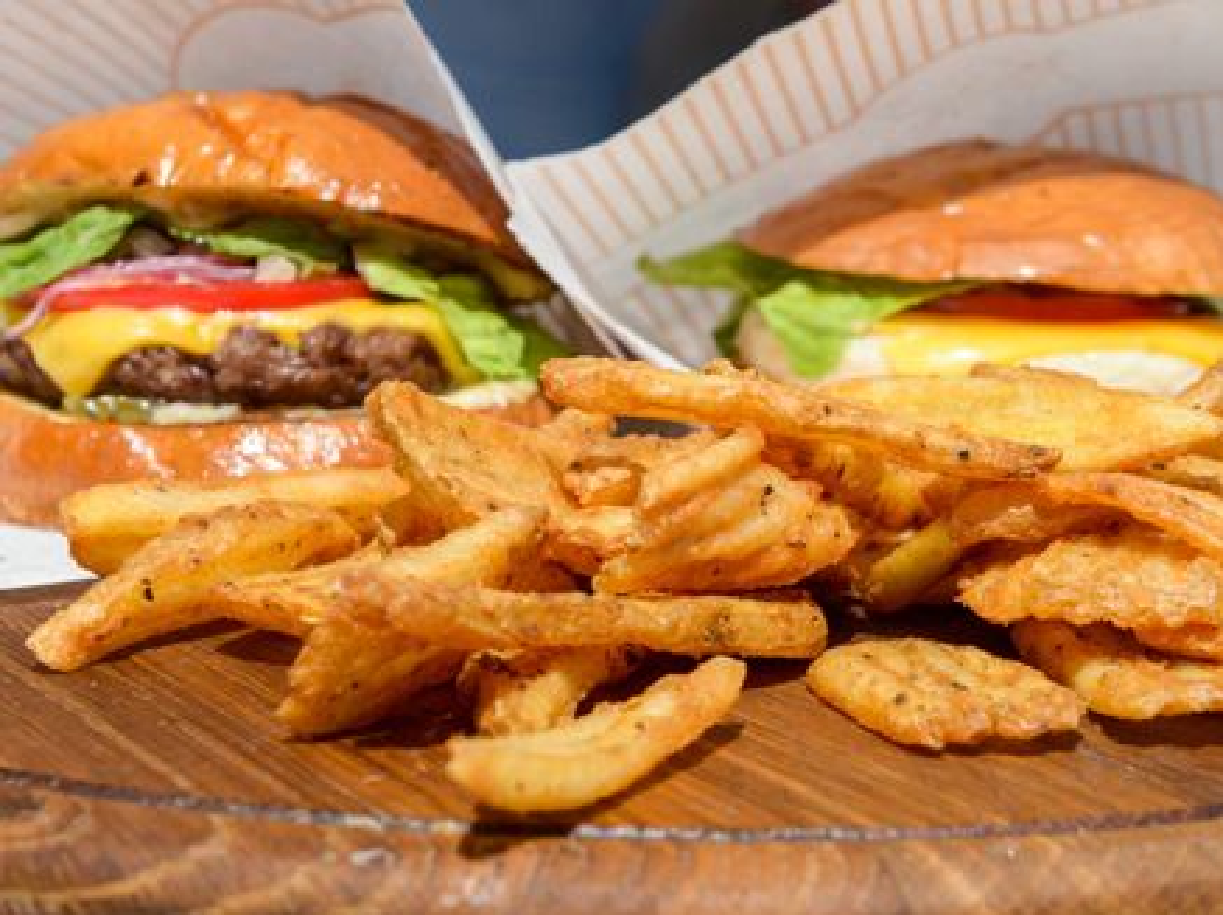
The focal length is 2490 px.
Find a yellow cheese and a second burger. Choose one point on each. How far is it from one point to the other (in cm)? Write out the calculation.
Yellow cheese: at (200, 334), depth ≈ 48.7 cm
Second burger: at (992, 270), depth ≈ 50.9 cm
Difference across the image ≈ 15.8 cm
Depth difference = 50.9 - 48.7 = 2.2 cm
Distance = √(difference across the image² + depth difference²) = √(15.8² + 2.2²) = 16.0 cm
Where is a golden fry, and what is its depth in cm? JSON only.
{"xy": [787, 415], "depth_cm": 35.6}
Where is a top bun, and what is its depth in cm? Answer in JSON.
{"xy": [1020, 225], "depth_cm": 51.8}
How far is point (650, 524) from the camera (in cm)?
34.8
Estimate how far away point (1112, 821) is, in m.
0.33
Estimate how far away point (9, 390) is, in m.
0.51
